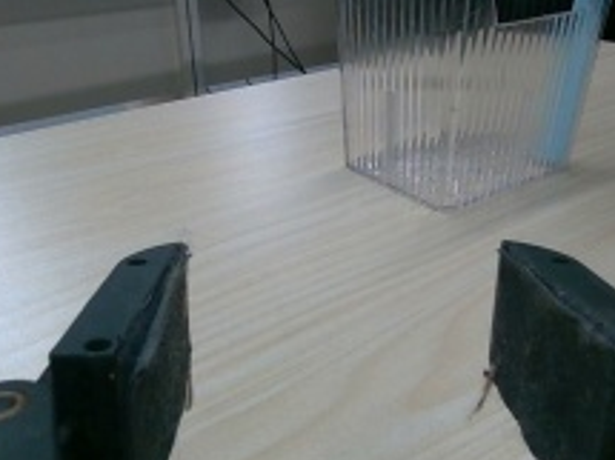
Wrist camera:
Is the camera more than 20 cm away from the blue handle at x=579, y=44? Yes
Checking: how far is the spot at x=358, y=450 from my camera right now, in centimetres? Leave out the unit. 17.0
Report the depth value at the spot at x=215, y=281. Answer in centimetres. Leave out the unit. 24.8
